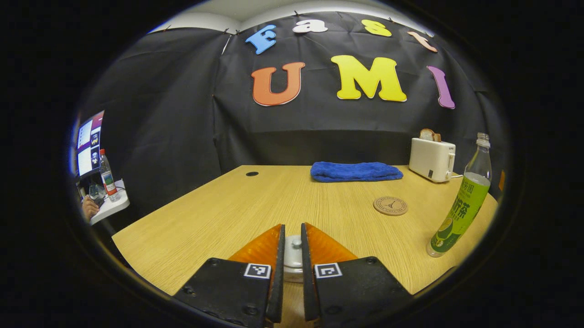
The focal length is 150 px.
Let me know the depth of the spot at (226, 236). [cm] 21.4
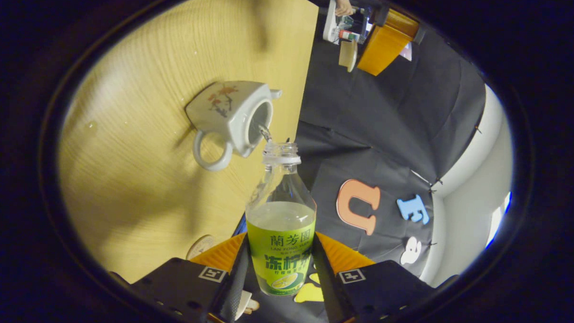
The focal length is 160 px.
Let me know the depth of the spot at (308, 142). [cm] 88.8
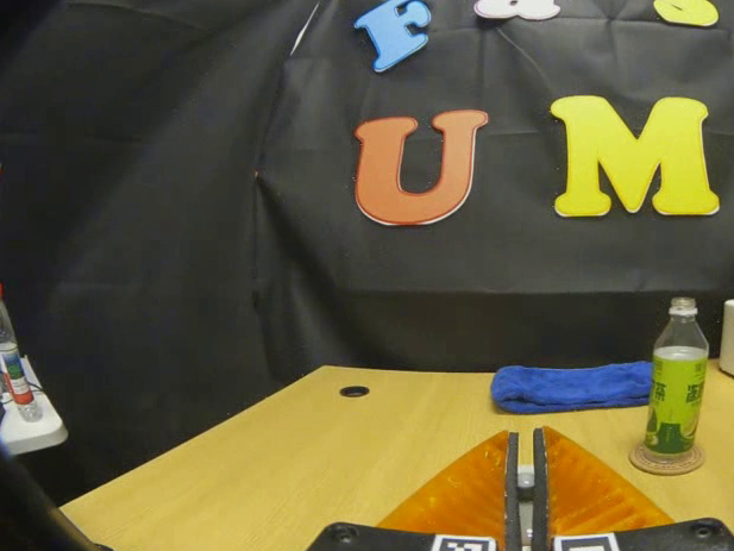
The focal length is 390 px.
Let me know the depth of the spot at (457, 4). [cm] 76.1
